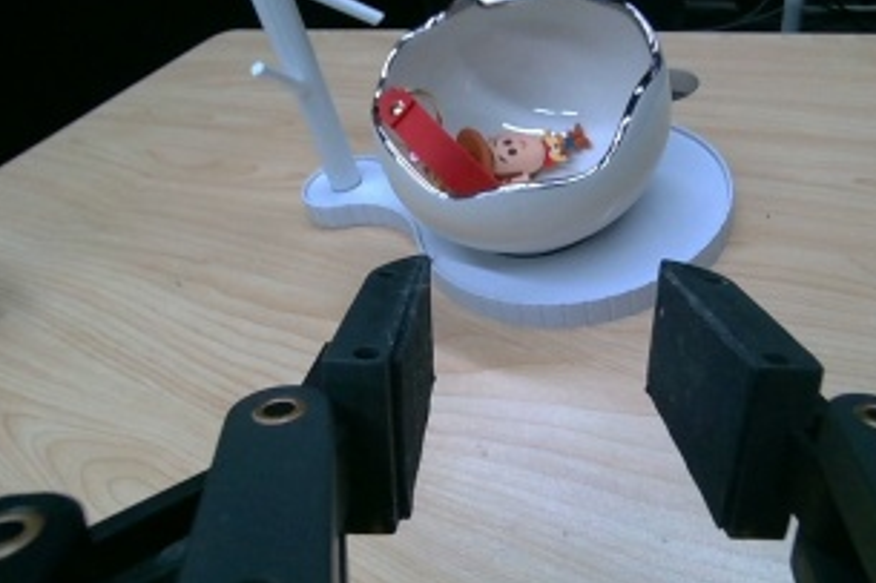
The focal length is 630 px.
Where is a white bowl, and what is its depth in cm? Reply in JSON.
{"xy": [532, 61], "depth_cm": 33.4}
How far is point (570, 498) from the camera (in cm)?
22.6
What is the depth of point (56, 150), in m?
0.57
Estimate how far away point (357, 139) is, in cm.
46.4
